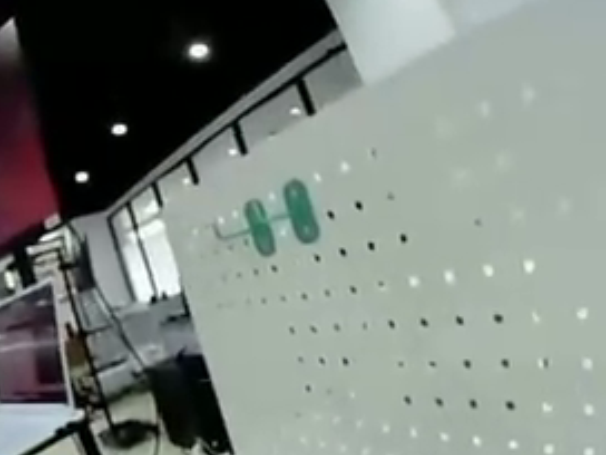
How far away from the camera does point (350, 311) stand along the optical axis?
319 millimetres

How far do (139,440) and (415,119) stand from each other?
11.051 feet

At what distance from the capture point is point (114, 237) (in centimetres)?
566.2

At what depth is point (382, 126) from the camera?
0.881 feet

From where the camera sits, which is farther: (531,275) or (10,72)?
(10,72)

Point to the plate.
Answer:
(531, 344)

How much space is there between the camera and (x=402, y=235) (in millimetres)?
277

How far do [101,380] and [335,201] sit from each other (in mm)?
4668

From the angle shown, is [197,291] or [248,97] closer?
[197,291]

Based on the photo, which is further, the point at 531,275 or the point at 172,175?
the point at 172,175

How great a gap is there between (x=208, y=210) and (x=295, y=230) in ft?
0.372

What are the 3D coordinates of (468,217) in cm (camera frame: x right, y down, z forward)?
(8.9, -0.7, 24.1)

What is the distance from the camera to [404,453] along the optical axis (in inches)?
11.94

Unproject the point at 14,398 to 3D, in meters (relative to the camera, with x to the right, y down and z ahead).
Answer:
(-0.578, 0.343, 0.781)

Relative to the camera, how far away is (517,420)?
0.766ft

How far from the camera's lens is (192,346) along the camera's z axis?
2767 millimetres

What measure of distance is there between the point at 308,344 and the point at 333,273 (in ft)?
0.230

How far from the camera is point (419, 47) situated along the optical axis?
2.504 meters
